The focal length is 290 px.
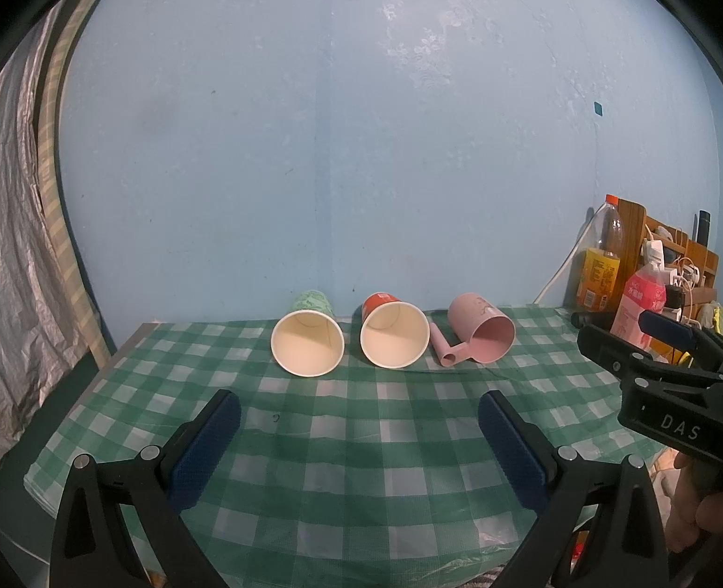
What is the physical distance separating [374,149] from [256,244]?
0.770ft

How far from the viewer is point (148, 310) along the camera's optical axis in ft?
1.45

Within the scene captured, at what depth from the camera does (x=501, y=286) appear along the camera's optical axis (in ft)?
1.67

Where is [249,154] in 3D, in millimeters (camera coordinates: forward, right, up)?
(373, -167, 212)

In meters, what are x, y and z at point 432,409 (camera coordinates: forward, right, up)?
(0.292, 0.079, -0.127)

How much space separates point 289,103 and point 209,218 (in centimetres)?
21.7

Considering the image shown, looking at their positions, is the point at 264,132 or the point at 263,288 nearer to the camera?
the point at 264,132

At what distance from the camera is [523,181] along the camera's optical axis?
0.43 metres

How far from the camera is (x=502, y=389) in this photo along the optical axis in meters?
0.32

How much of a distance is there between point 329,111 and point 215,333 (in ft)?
1.28

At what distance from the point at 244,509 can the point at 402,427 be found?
0.17m

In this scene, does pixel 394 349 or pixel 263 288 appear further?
pixel 263 288

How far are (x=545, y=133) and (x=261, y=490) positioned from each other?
0.67 meters

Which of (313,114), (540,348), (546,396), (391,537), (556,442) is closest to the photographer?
(391,537)

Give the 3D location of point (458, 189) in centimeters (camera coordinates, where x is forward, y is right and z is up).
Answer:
(42.9, 15.9, 17.1)

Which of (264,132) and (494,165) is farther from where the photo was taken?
(494,165)

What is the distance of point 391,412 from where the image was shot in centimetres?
29.0

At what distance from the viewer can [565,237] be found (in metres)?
0.48

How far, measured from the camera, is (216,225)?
0.41 m

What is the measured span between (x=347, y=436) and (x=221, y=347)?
0.802 ft

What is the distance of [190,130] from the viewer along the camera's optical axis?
0.34 metres

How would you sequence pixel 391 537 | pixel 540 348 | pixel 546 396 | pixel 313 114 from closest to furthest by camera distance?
pixel 391 537, pixel 546 396, pixel 313 114, pixel 540 348

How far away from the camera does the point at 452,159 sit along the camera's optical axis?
408mm
